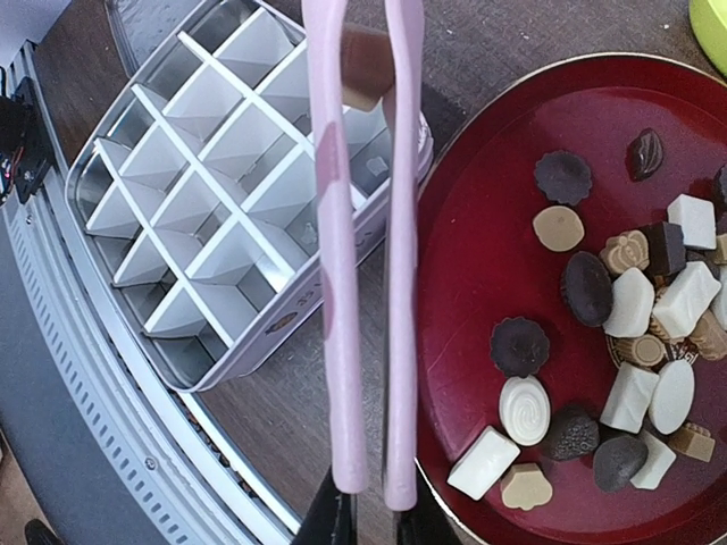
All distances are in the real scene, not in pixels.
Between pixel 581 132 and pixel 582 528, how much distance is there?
0.233 metres

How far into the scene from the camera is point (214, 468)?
22.6cm

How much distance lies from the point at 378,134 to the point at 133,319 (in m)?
0.175

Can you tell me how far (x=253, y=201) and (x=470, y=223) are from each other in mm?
110

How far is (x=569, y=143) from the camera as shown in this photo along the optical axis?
7.37 inches

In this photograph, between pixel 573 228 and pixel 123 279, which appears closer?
pixel 573 228

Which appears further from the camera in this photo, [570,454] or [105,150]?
[105,150]

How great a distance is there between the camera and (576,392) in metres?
0.179

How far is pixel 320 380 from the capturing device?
214 millimetres

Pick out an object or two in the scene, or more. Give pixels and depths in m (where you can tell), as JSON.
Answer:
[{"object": "divided tray", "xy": [290, 325]}, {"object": "red plate", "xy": [477, 170], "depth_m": 0.198}]

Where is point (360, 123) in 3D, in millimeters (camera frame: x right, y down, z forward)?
(-4, -74, 185)

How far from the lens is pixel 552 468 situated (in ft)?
0.585

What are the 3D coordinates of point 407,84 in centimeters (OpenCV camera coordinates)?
(0.8, -3.7, 7.0)

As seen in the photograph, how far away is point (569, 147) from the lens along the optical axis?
187mm

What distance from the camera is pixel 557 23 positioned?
19.3 centimetres

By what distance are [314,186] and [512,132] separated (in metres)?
0.113

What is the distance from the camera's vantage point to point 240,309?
0.203 metres
